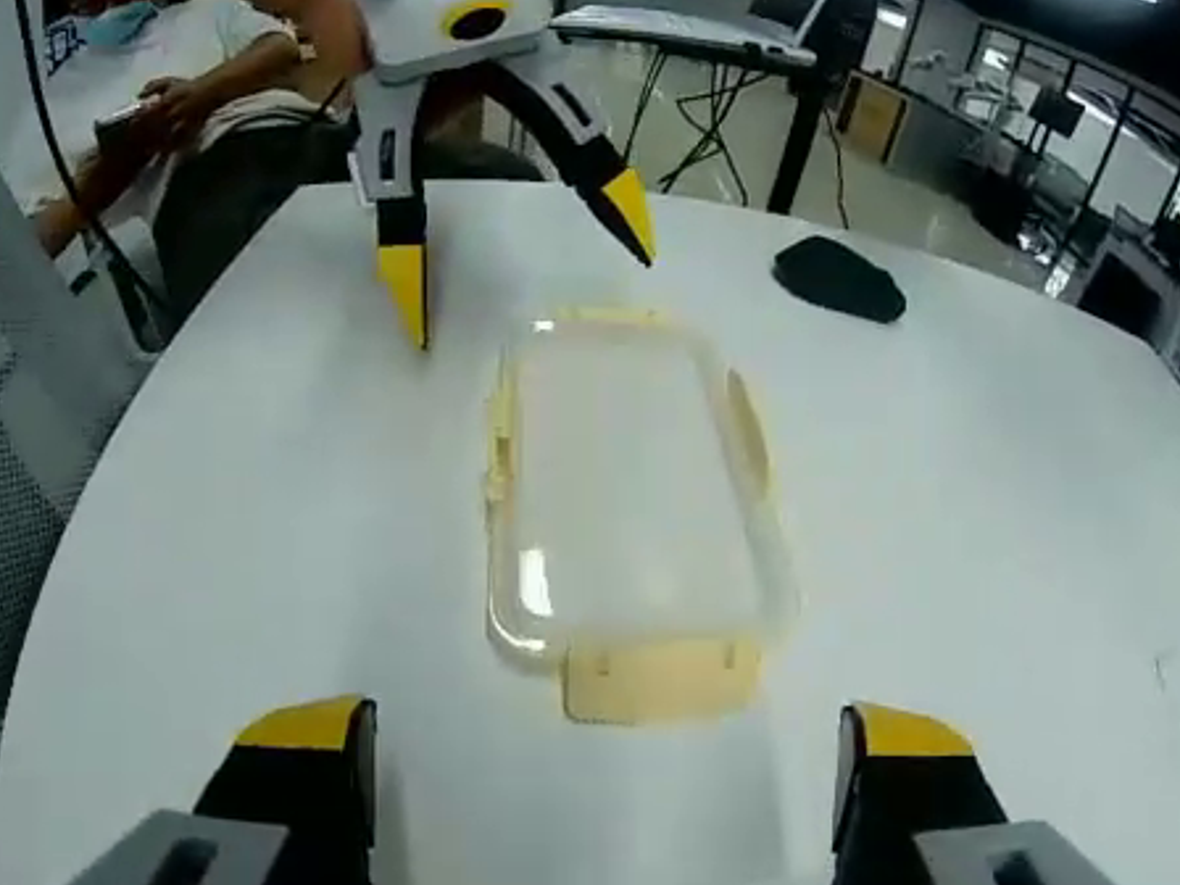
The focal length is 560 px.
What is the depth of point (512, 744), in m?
0.149
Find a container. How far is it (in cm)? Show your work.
Pixel: (633, 491)
Endpoints: (488, 520), (773, 513)
Size in the image = sqrt((773 - 488)^2 + (520 - 513)^2) = 285 px
Physical size: about 11.6 cm
Depth = focal length * physical size / size in the image = 560 * 11.6 / 285 = 22.8 cm
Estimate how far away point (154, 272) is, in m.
0.540
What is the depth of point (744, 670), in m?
0.174
